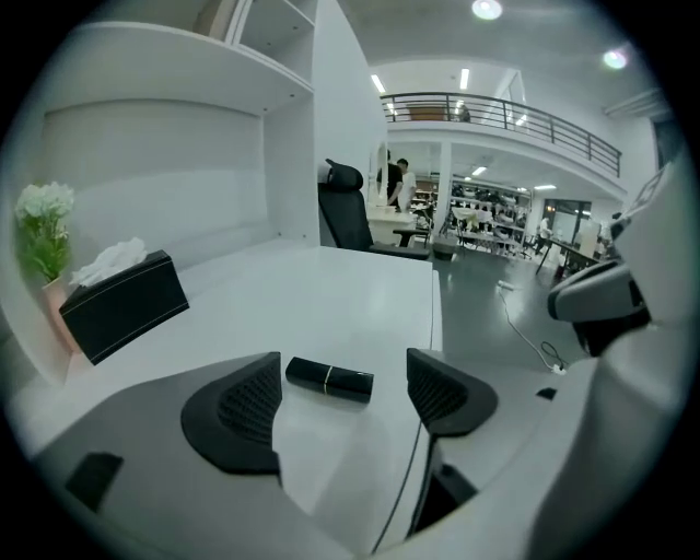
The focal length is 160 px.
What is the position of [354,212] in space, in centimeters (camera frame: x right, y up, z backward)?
(4.8, 40.1, -100.7)

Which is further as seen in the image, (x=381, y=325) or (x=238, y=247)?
(x=238, y=247)

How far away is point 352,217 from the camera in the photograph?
0.971 meters

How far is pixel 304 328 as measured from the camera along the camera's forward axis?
0.196 m

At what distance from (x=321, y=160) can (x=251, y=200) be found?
46.2 centimetres

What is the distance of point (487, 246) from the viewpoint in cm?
322.6

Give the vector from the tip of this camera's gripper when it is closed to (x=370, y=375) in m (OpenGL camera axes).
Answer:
(0.010, -0.028, -0.011)

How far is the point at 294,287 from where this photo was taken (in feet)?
0.961

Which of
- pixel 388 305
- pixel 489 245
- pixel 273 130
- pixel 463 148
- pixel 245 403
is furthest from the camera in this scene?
pixel 489 245

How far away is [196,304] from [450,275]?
2.507 meters

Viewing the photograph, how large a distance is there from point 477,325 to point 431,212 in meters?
2.963

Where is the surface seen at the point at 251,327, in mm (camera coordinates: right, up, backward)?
(-126, -68, -193)

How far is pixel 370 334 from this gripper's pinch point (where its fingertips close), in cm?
8.4

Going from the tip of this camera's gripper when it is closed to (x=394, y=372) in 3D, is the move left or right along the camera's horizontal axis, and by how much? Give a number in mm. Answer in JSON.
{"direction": "right", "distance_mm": 37}

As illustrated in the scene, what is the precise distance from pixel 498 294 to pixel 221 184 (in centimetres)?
254.9

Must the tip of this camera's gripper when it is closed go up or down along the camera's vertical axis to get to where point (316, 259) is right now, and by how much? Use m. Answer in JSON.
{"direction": "up", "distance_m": 0.095}

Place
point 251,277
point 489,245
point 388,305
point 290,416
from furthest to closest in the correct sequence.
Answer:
point 489,245 → point 251,277 → point 388,305 → point 290,416

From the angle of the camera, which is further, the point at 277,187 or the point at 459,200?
the point at 459,200

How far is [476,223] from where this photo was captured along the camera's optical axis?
9.962 feet

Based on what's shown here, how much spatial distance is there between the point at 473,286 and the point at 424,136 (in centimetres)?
333.5

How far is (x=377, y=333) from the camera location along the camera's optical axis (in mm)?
191

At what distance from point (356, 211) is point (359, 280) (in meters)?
0.814

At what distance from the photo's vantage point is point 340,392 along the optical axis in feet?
0.374

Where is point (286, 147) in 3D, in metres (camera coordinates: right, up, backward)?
(-0.206, 0.432, -0.452)

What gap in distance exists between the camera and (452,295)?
62.98 inches

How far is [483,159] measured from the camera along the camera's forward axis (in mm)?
2504

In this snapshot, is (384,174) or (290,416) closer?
(290,416)
